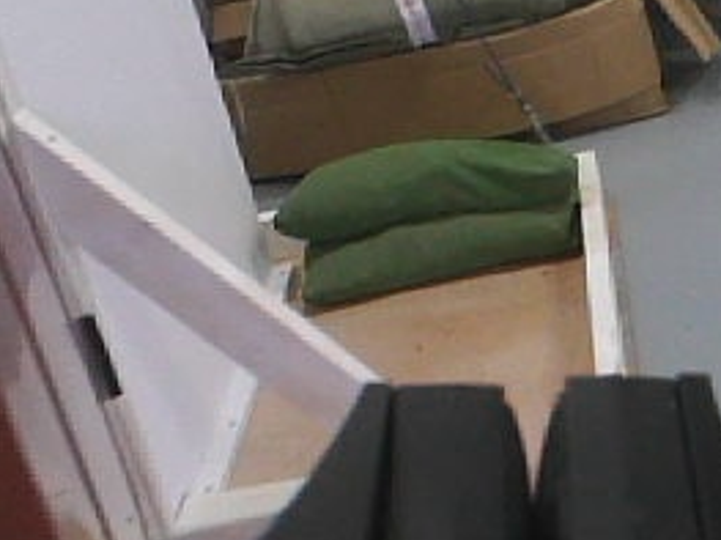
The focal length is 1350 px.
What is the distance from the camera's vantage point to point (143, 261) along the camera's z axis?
4.910ft

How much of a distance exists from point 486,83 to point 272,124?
1.345ft

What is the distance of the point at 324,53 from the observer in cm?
241.2

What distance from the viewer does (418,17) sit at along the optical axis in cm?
236.3

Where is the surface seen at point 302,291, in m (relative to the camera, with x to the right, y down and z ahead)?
(-0.086, 0.032, 2.113)

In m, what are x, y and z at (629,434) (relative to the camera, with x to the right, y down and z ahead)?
(0.021, 0.013, 0.106)

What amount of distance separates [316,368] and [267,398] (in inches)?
16.52

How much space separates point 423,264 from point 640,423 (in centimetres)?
197.2

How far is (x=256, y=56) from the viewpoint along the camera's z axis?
7.968 feet

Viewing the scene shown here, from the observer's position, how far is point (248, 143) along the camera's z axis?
2.588m

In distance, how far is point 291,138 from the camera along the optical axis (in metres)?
2.568

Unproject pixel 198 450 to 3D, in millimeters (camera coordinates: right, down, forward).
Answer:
(-200, 225, 1797)

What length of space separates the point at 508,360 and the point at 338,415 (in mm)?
380

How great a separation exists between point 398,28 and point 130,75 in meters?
0.723

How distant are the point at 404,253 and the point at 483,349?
0.244 meters

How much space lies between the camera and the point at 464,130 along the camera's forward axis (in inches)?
98.68

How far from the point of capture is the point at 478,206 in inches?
80.91

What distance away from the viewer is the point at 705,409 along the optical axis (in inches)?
4.30
